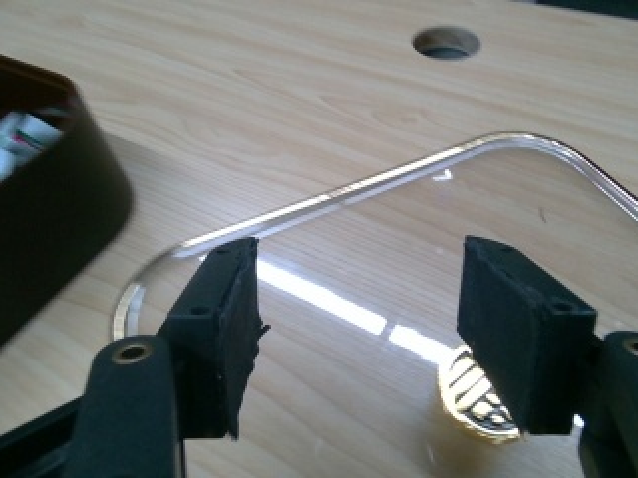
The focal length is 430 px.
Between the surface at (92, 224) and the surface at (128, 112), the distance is 11.9 centimeters.
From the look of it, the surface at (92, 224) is 21.0 centimeters from the camera.
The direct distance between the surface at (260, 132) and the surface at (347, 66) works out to 8.9 centimeters.
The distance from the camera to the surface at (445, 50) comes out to 31.8 centimeters.
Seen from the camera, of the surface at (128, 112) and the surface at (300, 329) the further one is the surface at (128, 112).
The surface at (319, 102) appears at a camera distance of 28.6 centimeters.
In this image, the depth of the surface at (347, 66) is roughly 31.0 centimeters.
